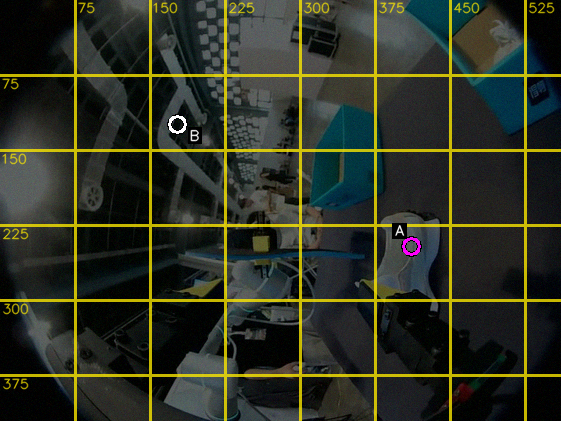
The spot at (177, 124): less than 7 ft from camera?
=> no
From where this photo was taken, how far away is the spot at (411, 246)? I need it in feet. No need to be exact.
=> 1 ft
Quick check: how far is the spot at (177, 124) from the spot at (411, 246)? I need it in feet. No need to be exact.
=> 23 ft
